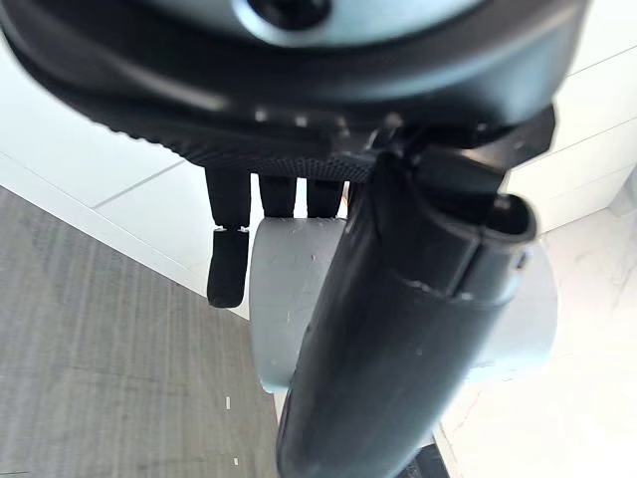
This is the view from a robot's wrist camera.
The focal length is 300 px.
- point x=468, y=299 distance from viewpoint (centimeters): 4.8
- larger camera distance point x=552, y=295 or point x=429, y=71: point x=552, y=295
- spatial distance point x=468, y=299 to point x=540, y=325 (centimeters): 7.4
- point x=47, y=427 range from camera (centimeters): 67.1
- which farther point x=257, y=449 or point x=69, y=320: point x=257, y=449
